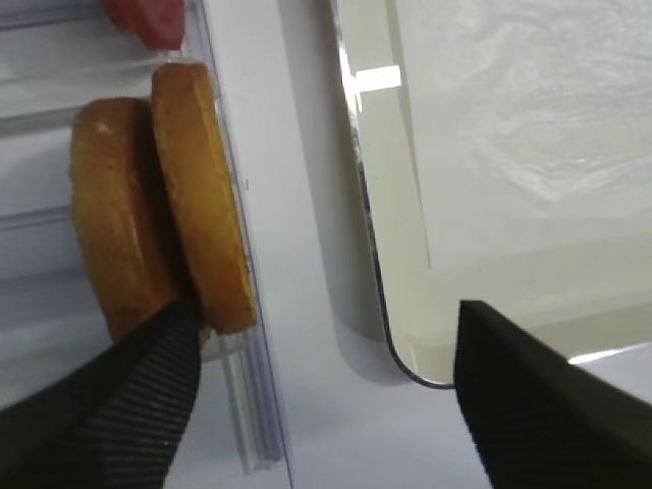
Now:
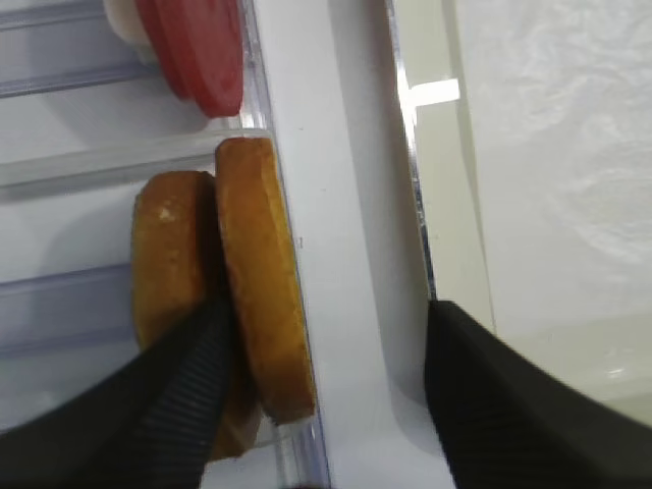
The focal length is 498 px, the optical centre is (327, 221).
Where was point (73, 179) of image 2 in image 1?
[17, 120]
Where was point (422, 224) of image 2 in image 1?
[358, 160]
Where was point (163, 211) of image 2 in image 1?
[101, 126]
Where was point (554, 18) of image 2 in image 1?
out of view
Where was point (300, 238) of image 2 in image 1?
[245, 180]
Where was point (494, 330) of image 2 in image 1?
[429, 263]
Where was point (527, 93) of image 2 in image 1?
[457, 39]
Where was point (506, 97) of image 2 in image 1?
[438, 43]
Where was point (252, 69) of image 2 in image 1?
[193, 10]
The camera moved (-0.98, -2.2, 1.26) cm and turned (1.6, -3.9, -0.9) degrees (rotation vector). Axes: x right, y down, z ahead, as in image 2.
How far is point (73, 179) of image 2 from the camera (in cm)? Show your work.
Match in image 1: (17, 120)
Lens distortion: small
Without the rotation = (17, 120) rotated by (-1.6, 3.9, 0.9) degrees = (65, 134)
Shift in y = 134 - 179 = -45 px
Pixels from centre = 134 - 221 = -87 px
Depth = (focal length × move down - pixels from centre × move ahead) / shift = (498 × (-2.2) - (-87) × 1.26) / (-45) = (-1095.6 - (-109.62)) / (-45) = -985.98 / (-45) = 21.9 cm
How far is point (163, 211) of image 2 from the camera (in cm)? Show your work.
Match in image 1: (101, 126)
Lens distortion: small
Without the rotation = (101, 126) rotated by (-1.6, 3.9, 0.9) degrees = (143, 140)
Shift in y = 140 - 211 = -71 px
Pixels from centre = 140 - 221 = -81 px
Depth = (focal length × move down - pixels from centre × move ahead) / shift = (498 × (-2.2) - (-81) × 1.26) / (-71) = (-1095.6 - (-102.06)) / (-71) = -993.54 / (-71) = 14.0 cm
